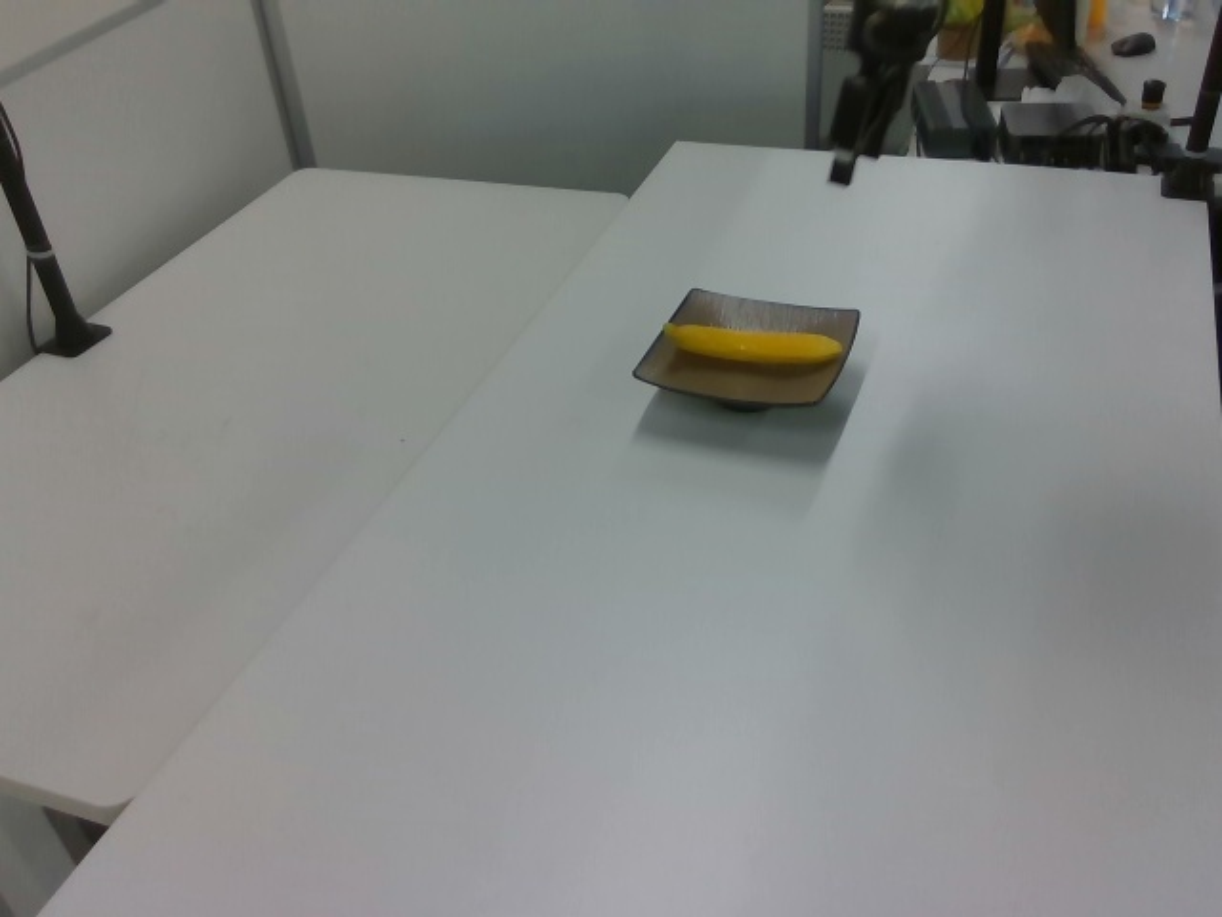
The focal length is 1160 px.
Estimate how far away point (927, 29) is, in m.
1.037
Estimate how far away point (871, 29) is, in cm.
103.8
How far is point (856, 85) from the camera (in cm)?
103.7
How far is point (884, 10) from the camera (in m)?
1.040
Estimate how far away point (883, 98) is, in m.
1.072
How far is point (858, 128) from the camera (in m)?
1.050
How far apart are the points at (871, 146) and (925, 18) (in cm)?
16.2
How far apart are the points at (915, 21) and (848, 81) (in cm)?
7.5
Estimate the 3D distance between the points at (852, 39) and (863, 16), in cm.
2.4
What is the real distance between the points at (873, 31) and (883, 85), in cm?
5.2
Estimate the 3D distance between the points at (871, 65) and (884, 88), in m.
0.031
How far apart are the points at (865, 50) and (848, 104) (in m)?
0.051
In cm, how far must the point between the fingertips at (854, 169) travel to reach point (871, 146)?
4.6
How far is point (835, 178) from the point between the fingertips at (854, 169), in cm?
5.4
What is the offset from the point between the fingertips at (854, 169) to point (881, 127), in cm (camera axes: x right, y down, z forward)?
2.9, -4.5, 1.2
